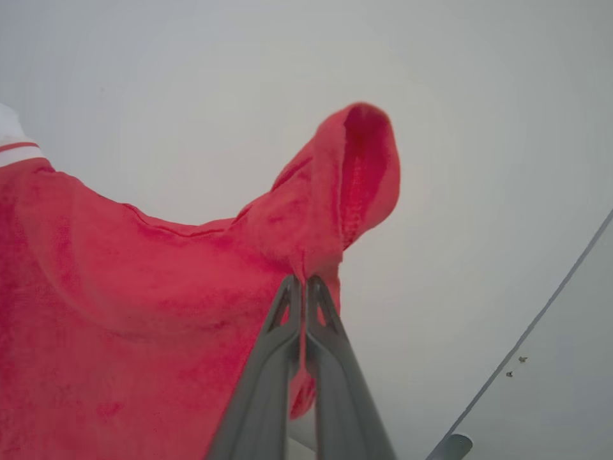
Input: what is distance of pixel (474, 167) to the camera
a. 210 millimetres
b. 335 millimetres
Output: b
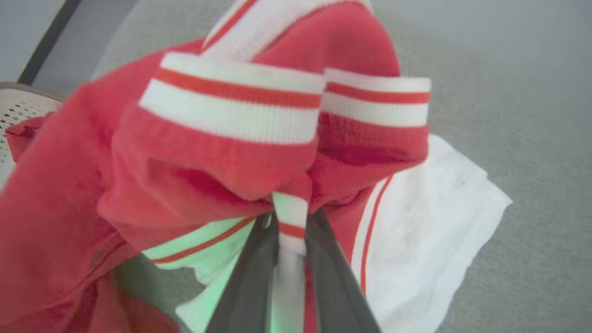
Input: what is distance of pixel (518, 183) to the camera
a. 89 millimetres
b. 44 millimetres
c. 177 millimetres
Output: c
